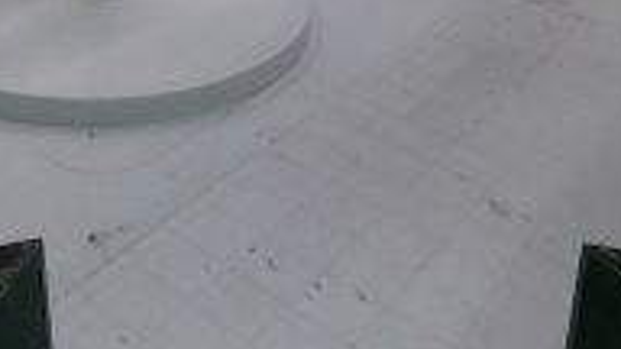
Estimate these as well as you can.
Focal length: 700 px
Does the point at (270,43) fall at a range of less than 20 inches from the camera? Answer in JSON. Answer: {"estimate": true}
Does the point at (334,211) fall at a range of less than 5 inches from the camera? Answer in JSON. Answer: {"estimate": false}
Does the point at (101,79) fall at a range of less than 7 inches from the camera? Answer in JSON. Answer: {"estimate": false}
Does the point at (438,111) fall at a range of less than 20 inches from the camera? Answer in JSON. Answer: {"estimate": true}
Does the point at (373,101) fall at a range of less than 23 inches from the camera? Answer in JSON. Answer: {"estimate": true}
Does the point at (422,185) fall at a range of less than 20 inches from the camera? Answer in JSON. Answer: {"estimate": true}
